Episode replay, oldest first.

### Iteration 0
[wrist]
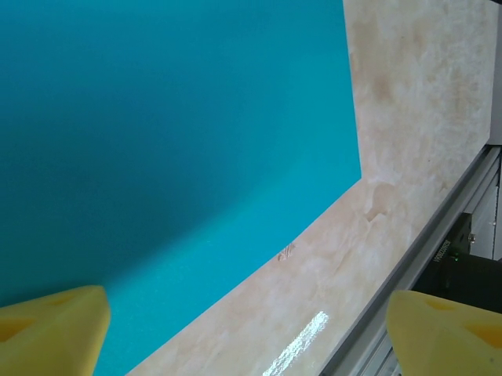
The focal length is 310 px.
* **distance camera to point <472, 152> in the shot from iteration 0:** 40.2 cm

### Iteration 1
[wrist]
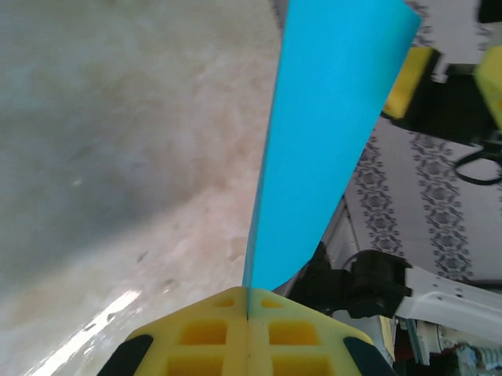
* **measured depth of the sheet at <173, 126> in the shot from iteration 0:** 10.8 cm
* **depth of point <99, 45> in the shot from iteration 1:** 26.0 cm
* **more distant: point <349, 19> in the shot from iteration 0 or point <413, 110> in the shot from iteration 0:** point <413, 110> in the shot from iteration 0
